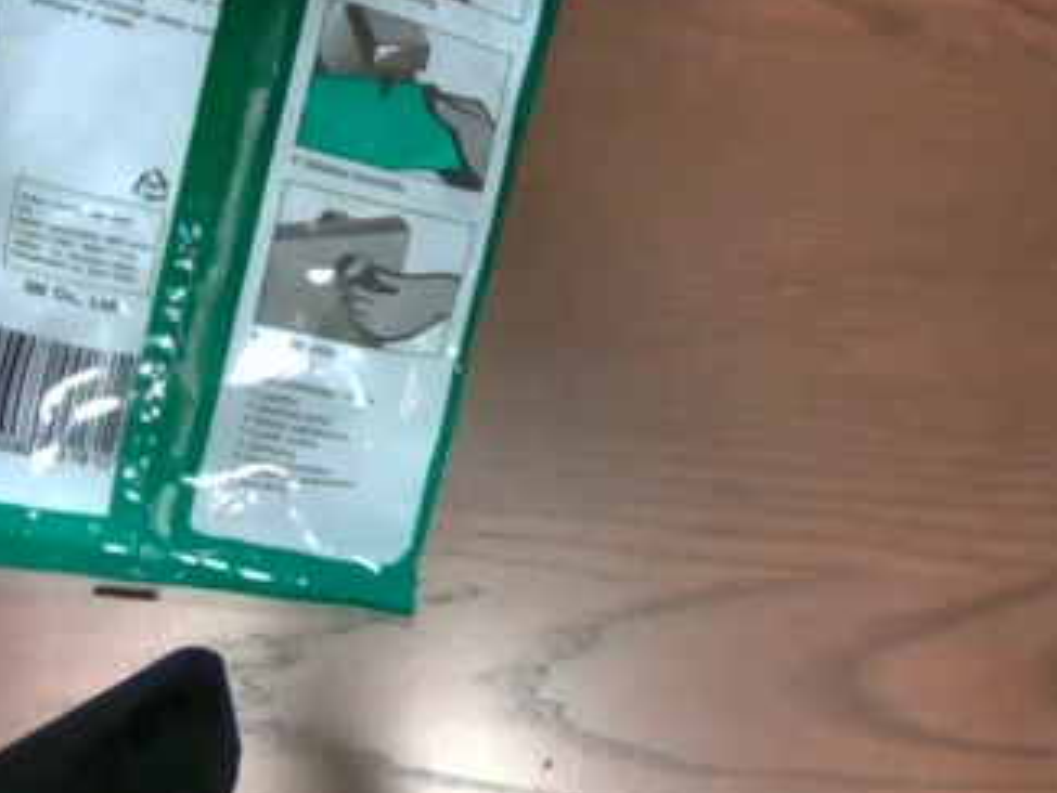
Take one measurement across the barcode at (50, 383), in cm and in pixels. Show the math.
Real size ≈ 3.0 cm
Endpoints: (35, 454), (59, 343)
Size in the image = √((59 − 35)² + (454 − 343)²) = 114 px
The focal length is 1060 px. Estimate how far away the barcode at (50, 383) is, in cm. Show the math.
Depth = focal length × real size / size in the image = 1060 × 3.0 / 114 = 27.9 cm
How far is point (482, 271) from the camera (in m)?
0.30
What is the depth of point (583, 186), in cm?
31.2
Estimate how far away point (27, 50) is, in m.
0.25
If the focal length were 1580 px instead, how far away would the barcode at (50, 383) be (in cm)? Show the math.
Depth = focal length × real size / size in the image = 1580 × 3.0 / 114 = 41.6 cm
